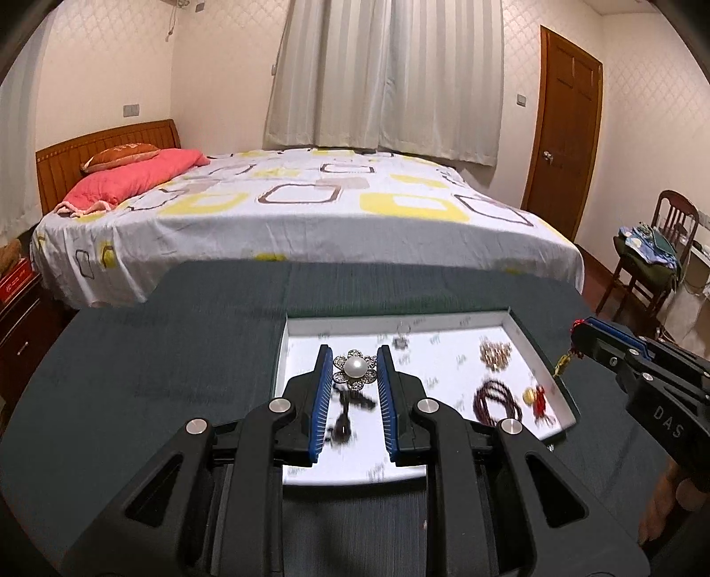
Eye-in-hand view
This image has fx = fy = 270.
How far away from the viewer does pixel (268, 164) sit? Answer in inches. A rough figure will do. Just the number.
=> 47
Would pixel (288, 184) be farther from the viewpoint than the tray at (525, 340)? Write 1 for yes and 0 for no.
=> 1
Give me the depth of pixel (325, 314). Answer in inches. A rough figure will do. Just the number.
=> 14
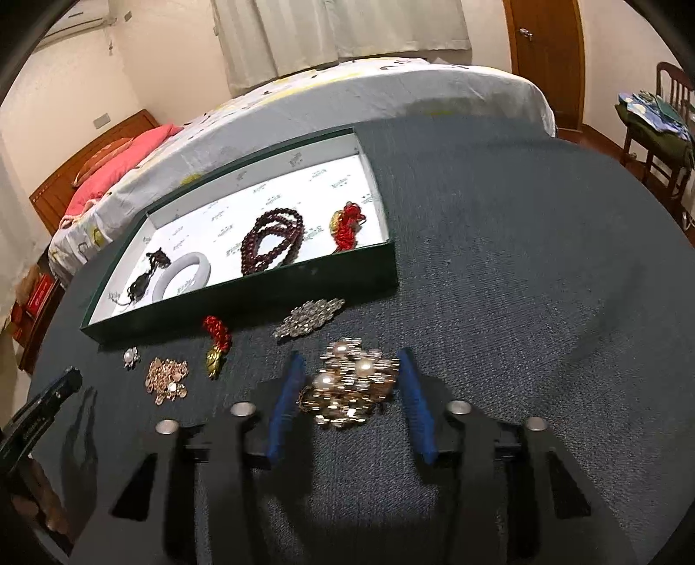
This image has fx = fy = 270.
How far away from the viewer does the box at (243, 304) sit? Answer in inches. A rough figure will do. Just the number.
=> 6
Would the crystal brooch at (309, 323) be farther from the viewpoint than pixel (306, 108)? Write 1 for yes and 0 for no.
=> 0
Give me the depth of pixel (572, 302). Answer in inches. A rough figure will do. Just the number.
=> 5
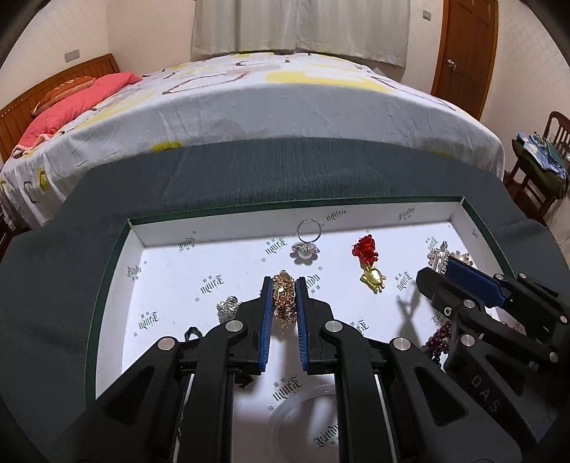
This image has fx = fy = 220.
How far away from the viewer does the white-lined tray at (228, 228) sit? Answer in inches. A rough figure will do. Just the number.
=> 7
Would pixel (290, 247) be farther from the viewpoint than the bed at (285, 103)? Write 1 for yes and 0 for no.
=> 0
Give me the depth of pixel (452, 214). Answer in inches. A rough figure will do. Just the number.
=> 7
